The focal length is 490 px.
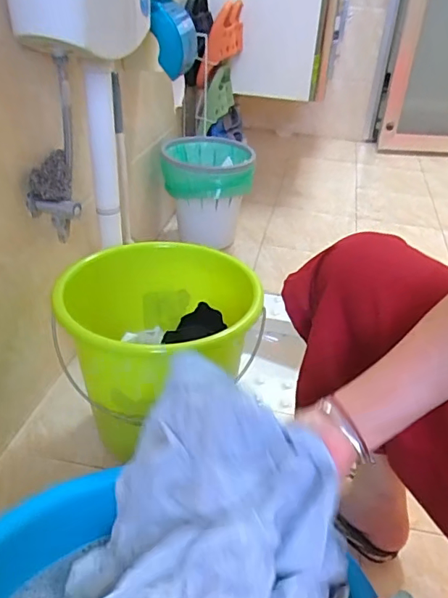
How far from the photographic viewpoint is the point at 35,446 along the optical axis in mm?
847

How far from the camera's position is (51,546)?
60.2 cm

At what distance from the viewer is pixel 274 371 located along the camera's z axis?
1.109 metres

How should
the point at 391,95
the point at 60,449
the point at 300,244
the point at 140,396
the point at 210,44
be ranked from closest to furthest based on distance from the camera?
the point at 140,396 → the point at 60,449 → the point at 210,44 → the point at 300,244 → the point at 391,95

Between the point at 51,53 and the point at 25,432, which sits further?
the point at 25,432

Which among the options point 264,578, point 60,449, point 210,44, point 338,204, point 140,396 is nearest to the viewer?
point 264,578

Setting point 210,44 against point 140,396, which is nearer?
point 140,396

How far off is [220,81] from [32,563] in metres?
1.392

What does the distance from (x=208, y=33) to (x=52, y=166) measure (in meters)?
0.826

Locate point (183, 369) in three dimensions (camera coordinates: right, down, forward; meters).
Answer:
(-0.036, 0.063, 0.435)

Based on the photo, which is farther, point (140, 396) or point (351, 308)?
point (140, 396)

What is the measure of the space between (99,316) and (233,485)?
59.1 centimetres

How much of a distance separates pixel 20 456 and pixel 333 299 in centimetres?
59.8

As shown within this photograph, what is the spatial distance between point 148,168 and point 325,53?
0.951 metres

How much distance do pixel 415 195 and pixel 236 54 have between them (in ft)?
2.924

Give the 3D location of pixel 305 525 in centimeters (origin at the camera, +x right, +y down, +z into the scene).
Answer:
(5.9, 16.3, 34.2)

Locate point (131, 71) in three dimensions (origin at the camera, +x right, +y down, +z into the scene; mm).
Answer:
(-206, -508, 1131)

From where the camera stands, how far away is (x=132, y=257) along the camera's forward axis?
2.810 ft

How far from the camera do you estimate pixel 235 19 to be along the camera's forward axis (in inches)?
59.64

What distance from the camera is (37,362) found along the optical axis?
94.9cm

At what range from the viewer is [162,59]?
42.47 inches

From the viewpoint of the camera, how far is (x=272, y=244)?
1532 mm

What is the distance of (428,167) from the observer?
7.362 feet
